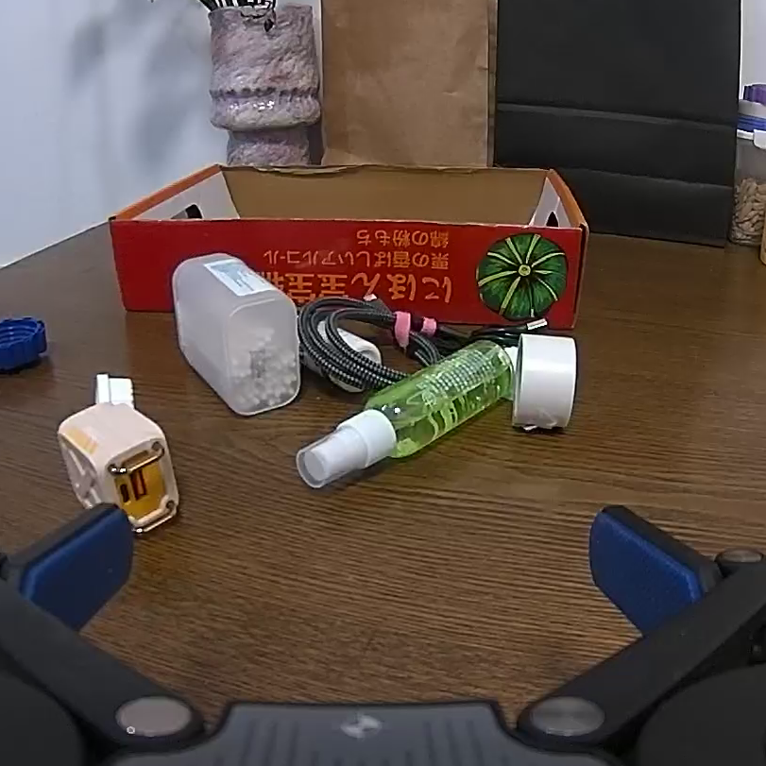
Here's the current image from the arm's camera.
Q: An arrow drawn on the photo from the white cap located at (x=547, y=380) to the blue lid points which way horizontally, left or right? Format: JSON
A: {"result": "left"}
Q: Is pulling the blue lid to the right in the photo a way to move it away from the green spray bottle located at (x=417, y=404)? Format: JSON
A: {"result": "no"}
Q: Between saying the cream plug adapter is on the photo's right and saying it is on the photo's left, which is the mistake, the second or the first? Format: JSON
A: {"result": "the first"}
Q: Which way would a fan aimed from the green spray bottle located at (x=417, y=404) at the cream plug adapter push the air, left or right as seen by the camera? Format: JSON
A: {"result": "left"}
